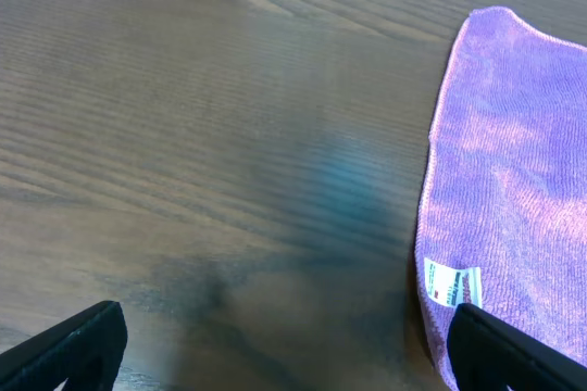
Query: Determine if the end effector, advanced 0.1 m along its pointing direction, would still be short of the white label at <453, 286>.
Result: No.
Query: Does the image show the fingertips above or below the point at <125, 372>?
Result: The fingertips appear above the point at <125, 372> in the image.
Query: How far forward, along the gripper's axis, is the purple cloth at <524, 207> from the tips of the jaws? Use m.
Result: Roughly 0.120 m.
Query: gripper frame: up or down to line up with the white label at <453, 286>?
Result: For pointing at the white label at <453, 286>, the required vertical shift in the end effector's frame is down.
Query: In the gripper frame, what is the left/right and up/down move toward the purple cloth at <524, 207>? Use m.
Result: Move the gripper 0.148 m to the right and 0.029 m down.
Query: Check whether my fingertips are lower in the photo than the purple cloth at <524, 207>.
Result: Yes.
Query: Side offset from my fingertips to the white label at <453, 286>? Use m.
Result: Something like 0.090 m to the right.
